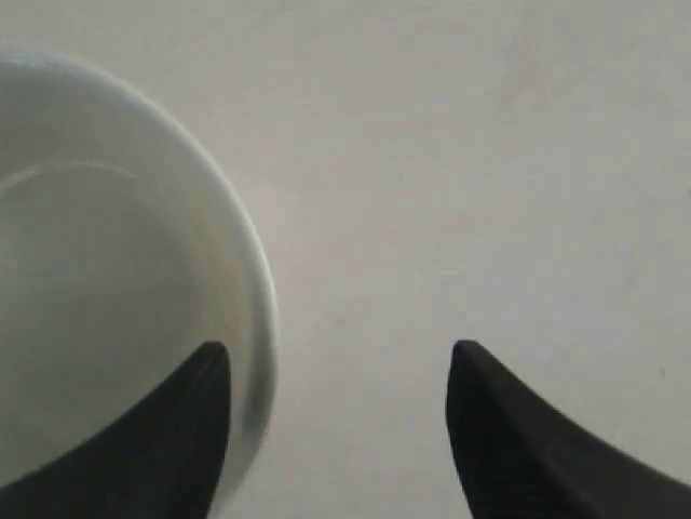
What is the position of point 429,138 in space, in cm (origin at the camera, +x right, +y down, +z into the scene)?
(2.7, -3.1, 16.8)

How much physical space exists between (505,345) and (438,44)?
0.097 metres

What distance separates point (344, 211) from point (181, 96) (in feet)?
0.204

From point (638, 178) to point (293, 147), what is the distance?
0.358 ft

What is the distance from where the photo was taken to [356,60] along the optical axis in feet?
0.544

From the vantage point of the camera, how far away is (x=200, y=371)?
0.325 ft

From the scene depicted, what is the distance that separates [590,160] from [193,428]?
141 millimetres

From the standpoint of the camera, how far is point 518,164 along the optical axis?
168mm

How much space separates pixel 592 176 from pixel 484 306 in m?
0.053

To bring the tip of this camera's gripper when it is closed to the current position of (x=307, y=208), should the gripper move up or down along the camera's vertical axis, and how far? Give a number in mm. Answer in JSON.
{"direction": "up", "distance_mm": 41}

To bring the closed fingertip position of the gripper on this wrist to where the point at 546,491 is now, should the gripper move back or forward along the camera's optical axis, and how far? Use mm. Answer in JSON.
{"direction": "back", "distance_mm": 52}

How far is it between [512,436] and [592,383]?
0.109 meters

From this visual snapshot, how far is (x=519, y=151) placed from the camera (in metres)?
0.168

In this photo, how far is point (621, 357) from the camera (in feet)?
0.566

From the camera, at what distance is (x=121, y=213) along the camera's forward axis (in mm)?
165

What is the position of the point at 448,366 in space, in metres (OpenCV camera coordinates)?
(0.034, 0.042, 0.173)

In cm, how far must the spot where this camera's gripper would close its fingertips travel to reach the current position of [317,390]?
5.7

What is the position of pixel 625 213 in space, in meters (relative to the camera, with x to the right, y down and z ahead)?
(0.089, -0.008, 0.169)

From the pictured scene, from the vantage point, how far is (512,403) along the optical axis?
88 millimetres

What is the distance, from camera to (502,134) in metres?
0.168

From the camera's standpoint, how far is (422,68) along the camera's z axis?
16.6 centimetres

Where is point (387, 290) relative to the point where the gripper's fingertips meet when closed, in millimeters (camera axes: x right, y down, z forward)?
(14, -15, 52)
